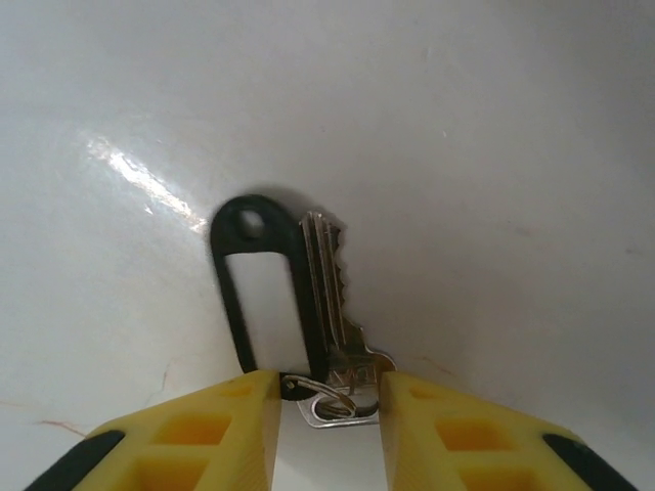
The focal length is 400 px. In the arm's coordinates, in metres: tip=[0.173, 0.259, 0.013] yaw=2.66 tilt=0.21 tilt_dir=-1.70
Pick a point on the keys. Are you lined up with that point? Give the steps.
Keys: at (330, 307)
Going straight down, the gripper lands at: (331, 389)
Error right in the image ≈ 0.000 m
Error up in the image ≈ 0.021 m
Image right, in the arm's axes = (cos(yaw), sin(yaw)) = (cos(2.66), sin(2.66)) = (-0.886, 0.463)
Image up, in the arm's axes = (-sin(yaw), cos(yaw)) = (-0.463, -0.886)
Move = error right × image right + error up × image up = 0.000 × (-0.886, 0.463) + 0.021 × (-0.463, -0.886) = (-0.010, -0.019) m
Goal = tip + move = (0.173, 0.259) + (-0.010, -0.019) = (0.163, 0.240) m
Distance to move = √((-0.010)² + (-0.019)²) = 0.021 m
Lined up (within 0.02 m)? 0.021 ≥ 0.02, so no
